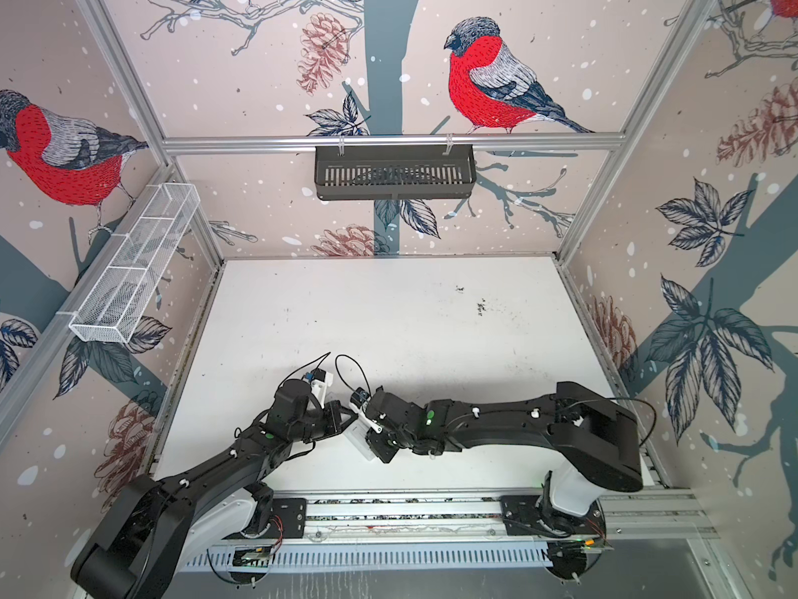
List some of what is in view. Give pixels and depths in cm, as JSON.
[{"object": "white wire mesh basket", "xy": [112, 305], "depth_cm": 72.9}]
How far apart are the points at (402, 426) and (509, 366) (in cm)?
46.4
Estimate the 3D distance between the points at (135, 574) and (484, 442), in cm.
47.4
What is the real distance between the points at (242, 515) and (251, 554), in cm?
18.1
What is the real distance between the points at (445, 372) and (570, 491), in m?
0.427
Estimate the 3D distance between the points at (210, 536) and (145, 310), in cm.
43.0
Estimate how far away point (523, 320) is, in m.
1.078
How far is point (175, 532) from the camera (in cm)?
42.0
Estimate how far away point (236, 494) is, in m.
0.619
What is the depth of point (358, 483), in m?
0.802
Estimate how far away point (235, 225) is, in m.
1.203
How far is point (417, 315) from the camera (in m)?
1.093
